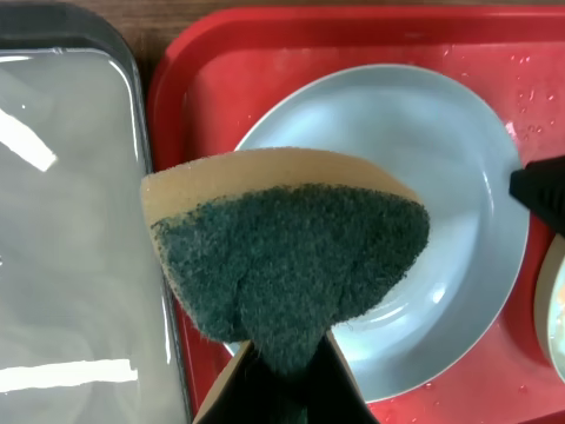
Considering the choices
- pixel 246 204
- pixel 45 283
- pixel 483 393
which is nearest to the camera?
pixel 246 204

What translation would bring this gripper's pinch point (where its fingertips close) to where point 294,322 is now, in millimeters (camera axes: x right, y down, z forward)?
(1, -12, -20)

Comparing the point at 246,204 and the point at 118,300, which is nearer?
the point at 246,204

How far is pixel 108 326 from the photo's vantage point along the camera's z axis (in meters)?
0.20

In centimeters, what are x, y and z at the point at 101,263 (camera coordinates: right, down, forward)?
(-8.9, 2.5, 18.9)

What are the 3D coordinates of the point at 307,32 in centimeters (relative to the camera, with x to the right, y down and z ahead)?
(1.2, -8.4, 17.9)

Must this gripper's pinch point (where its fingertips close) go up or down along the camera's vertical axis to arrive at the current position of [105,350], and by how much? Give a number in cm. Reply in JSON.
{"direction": "down", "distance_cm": 3.8}

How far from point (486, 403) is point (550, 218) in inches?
6.41

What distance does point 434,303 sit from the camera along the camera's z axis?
0.781ft

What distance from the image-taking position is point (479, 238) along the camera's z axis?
23.1 centimetres

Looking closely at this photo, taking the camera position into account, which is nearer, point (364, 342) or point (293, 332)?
point (293, 332)

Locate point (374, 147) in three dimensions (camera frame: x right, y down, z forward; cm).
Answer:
(5.0, -3.5, 20.5)

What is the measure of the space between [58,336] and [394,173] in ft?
0.64

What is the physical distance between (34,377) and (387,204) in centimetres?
21.0

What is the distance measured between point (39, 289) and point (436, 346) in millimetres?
226

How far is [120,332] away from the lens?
0.655ft

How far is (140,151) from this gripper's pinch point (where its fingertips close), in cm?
12.5

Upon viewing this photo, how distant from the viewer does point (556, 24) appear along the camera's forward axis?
20.4cm

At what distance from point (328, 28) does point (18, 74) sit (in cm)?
13.8

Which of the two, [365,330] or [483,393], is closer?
[365,330]

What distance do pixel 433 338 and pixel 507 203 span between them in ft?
0.31

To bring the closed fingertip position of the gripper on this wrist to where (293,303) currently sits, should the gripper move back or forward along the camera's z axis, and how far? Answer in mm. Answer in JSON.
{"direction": "back", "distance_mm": 21}

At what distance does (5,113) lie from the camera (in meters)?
0.17

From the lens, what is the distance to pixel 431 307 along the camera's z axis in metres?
0.24

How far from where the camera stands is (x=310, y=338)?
0.07 m

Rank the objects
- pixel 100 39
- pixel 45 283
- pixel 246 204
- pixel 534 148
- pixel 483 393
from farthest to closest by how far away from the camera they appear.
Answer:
1. pixel 483 393
2. pixel 534 148
3. pixel 45 283
4. pixel 100 39
5. pixel 246 204

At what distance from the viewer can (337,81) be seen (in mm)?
186
